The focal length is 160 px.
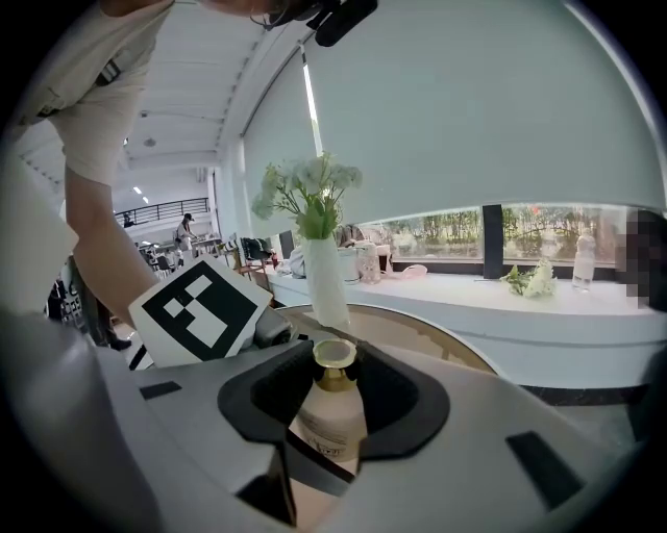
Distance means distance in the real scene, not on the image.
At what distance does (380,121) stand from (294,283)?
1134 mm

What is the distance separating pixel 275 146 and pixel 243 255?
1.146 meters

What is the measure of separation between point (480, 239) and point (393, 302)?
549 millimetres

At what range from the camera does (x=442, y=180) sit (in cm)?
52.1

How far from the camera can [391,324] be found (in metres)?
0.307

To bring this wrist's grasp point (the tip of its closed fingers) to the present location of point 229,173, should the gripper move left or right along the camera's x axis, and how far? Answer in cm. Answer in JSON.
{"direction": "left", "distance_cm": 171.1}

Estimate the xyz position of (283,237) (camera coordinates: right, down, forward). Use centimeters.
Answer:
(-57.5, -31.1, 168.3)

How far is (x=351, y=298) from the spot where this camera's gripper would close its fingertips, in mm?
618

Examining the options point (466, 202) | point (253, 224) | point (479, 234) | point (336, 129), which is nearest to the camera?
point (466, 202)

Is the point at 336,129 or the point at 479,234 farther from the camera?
the point at 336,129

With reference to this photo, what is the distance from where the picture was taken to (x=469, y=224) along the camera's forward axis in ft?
2.068

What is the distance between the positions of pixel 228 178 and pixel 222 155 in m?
0.880

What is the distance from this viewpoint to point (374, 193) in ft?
2.487

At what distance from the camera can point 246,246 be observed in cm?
139.1

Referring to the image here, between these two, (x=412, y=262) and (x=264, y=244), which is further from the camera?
(x=264, y=244)

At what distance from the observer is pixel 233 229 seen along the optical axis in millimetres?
2409

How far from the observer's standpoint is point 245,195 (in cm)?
218.1

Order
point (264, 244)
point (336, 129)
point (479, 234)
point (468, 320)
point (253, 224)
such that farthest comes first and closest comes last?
point (253, 224) → point (264, 244) → point (336, 129) → point (479, 234) → point (468, 320)

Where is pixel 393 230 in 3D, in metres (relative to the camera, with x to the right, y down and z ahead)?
(0.384, -0.237, 1.007)

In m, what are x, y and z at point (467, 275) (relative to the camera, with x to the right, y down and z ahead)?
(0.587, 0.042, 0.585)

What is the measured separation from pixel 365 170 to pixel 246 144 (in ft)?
7.700

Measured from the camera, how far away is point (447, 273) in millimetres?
654

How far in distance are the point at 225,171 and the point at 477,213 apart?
136.76 inches

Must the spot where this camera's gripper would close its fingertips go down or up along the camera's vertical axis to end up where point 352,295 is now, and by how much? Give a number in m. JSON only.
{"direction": "down", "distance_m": 0.080}

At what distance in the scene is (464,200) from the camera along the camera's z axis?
48.2 centimetres

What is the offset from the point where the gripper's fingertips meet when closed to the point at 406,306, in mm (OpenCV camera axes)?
(260, 92, 418)

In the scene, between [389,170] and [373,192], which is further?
[373,192]
